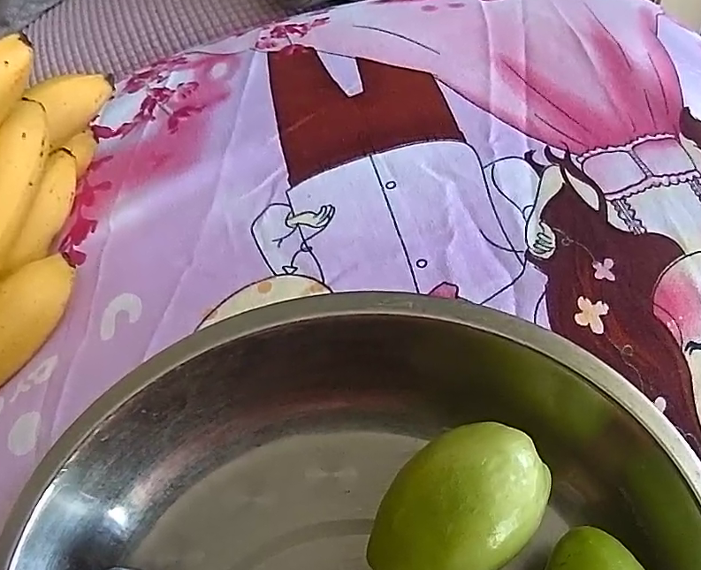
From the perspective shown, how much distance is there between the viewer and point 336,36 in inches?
11.68

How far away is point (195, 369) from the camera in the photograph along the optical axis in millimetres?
156

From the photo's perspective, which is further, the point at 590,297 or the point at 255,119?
the point at 255,119

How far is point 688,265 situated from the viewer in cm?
18.5

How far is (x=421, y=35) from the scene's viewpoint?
0.286 meters

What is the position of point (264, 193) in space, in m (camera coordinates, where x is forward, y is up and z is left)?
(0.232, 0.041, 0.036)

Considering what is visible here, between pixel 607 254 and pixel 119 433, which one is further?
pixel 607 254

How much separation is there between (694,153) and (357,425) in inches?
8.00

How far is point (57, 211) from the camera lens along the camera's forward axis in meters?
0.229

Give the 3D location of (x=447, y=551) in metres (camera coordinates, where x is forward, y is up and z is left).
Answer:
(0.121, -0.064, -0.026)

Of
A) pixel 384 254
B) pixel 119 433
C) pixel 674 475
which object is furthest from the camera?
pixel 384 254

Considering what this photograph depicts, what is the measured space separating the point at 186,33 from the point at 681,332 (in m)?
0.345

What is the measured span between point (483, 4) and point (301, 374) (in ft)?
0.881

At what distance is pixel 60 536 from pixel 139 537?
2.7 centimetres

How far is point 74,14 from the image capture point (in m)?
0.374

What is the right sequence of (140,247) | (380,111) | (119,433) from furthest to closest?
1. (380,111)
2. (140,247)
3. (119,433)

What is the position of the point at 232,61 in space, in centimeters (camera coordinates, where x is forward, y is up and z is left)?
(29.9, 13.6, 6.4)

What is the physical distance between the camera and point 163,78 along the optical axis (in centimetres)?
30.3

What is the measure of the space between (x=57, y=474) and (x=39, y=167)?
0.421 ft

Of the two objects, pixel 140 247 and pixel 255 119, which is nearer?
pixel 140 247

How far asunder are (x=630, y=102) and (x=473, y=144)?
0.303 feet

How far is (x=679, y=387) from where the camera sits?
160 mm

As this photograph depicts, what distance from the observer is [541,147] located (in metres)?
0.228
